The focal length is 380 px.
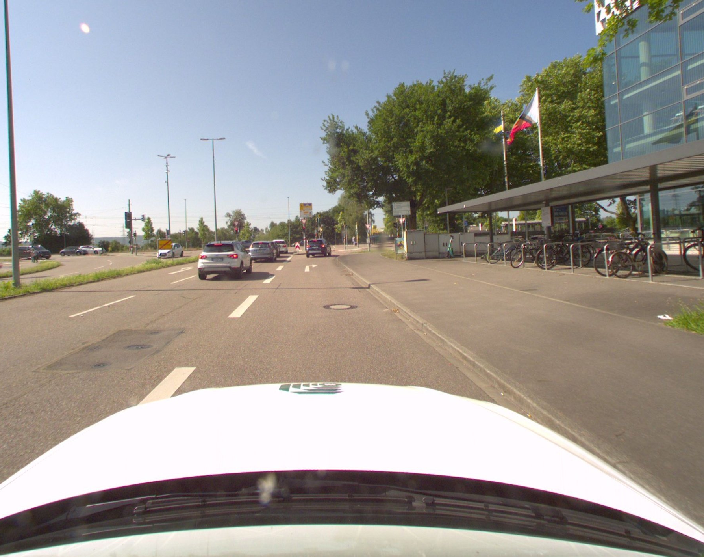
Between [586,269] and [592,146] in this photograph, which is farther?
[592,146]

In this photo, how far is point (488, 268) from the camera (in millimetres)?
14536

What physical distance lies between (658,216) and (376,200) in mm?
21383

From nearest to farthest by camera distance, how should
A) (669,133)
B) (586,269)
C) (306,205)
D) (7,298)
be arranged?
(7,298) < (586,269) < (669,133) < (306,205)

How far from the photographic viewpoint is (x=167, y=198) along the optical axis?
5230 cm

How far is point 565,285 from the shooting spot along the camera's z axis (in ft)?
32.0

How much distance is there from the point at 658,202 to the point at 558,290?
4.51 metres

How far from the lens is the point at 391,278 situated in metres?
13.2

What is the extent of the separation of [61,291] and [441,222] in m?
39.6

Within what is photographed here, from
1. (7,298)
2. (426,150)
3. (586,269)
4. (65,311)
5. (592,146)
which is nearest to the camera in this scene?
(65,311)

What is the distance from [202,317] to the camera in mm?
7662

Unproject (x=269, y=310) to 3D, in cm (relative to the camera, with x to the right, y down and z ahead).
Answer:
(-185, 68, 831)

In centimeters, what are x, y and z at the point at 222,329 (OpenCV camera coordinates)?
(-226, 86, 650)

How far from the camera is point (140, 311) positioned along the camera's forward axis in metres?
8.29

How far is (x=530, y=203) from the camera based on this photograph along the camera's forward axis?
16136 millimetres

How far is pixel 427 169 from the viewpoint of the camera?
67.3ft

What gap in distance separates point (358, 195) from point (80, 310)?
60.6 ft

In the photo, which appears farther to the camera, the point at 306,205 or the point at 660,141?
the point at 306,205

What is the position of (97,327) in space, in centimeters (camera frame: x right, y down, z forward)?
(-467, 91, 659)

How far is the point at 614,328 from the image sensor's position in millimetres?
5794

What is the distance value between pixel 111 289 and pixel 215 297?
464 centimetres

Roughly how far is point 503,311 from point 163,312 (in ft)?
22.6

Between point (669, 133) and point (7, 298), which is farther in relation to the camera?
point (669, 133)
